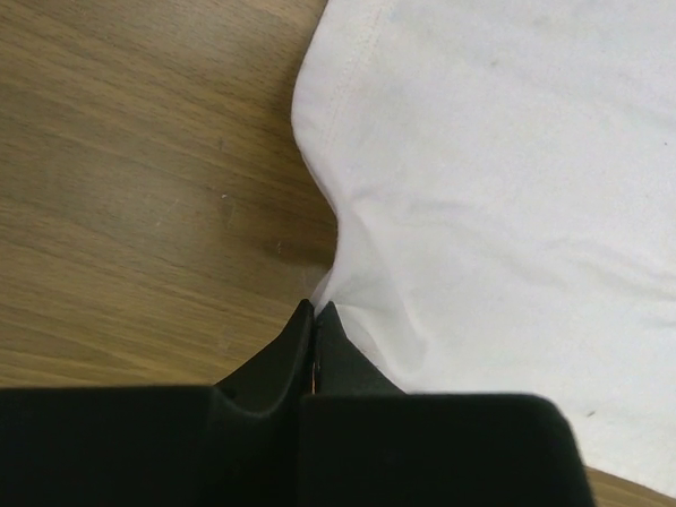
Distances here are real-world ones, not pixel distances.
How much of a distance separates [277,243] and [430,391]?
0.359ft

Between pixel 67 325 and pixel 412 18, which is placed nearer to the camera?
pixel 412 18

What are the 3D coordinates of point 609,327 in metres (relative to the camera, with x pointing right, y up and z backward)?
(0.141, -0.039, -0.229)

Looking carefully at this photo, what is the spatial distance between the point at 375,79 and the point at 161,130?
8.1 centimetres

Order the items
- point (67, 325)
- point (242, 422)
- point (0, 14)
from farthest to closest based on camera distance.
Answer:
point (67, 325) → point (0, 14) → point (242, 422)

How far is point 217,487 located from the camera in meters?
0.04

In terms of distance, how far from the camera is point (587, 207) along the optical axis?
0.653 ft

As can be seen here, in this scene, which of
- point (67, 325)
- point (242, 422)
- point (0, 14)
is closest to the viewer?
point (242, 422)

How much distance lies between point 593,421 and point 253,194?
0.761ft

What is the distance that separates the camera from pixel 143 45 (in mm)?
149

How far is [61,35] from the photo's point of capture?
14.4 cm

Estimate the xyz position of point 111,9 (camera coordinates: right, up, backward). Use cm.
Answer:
(-7.5, 8.0, -14.4)

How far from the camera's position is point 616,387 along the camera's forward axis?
24.7 centimetres

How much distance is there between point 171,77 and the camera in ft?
0.51

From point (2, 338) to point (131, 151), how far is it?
9.7 centimetres

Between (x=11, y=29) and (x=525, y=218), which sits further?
(x=525, y=218)

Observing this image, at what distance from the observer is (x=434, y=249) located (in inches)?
7.64

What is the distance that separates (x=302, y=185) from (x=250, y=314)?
0.06m

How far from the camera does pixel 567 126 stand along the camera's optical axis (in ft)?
0.60

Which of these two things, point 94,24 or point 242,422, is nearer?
point 242,422

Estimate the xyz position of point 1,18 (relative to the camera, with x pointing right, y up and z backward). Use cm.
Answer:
(-10.8, 7.5, -14.0)

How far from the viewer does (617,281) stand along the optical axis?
21.8 centimetres

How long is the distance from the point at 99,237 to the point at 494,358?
18.9 centimetres
